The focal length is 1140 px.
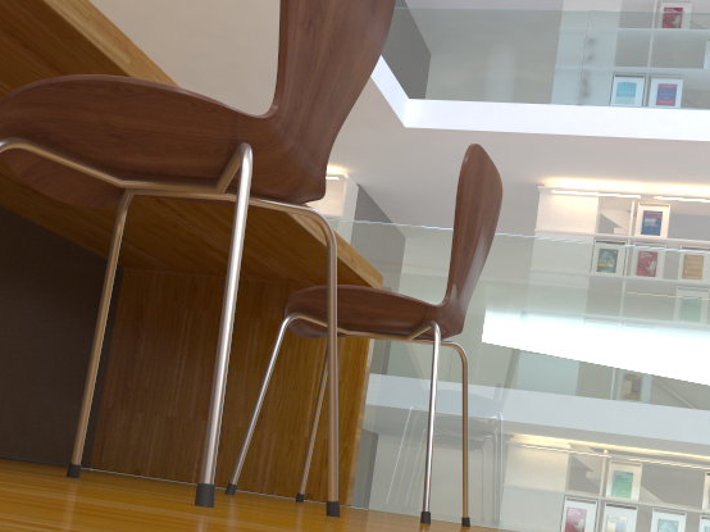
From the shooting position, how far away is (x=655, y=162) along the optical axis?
843cm

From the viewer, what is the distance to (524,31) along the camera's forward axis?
8.51 metres

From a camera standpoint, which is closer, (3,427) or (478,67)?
(3,427)

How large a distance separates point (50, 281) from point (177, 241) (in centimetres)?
36

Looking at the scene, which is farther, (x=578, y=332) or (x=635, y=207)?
(x=635, y=207)

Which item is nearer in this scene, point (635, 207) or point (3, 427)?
point (3, 427)

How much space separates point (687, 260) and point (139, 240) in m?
1.38

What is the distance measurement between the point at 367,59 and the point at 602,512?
1.77 meters

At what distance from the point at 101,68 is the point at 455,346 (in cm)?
99

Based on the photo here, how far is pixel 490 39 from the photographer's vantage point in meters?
8.56

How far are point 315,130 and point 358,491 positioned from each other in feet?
5.93

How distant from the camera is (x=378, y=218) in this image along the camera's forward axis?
10.8 metres

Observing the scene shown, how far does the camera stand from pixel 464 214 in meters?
2.08

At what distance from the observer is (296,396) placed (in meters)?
2.93

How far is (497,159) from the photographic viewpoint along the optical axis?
8.89 m

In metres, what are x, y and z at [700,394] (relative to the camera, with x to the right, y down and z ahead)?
(0.87, 0.32, 2.84)

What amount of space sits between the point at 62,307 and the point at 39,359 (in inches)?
6.1

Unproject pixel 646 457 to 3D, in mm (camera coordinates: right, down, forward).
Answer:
(733, 480, 2833)

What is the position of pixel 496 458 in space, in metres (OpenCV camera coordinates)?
(0.36, 0.49, 2.90)

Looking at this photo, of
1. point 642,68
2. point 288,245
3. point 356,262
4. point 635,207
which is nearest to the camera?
point 288,245

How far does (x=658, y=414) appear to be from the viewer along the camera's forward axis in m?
2.85

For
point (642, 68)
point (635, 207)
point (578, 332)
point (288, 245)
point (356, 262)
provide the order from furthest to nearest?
point (635, 207) > point (642, 68) > point (578, 332) > point (356, 262) > point (288, 245)

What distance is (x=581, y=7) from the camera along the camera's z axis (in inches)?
378
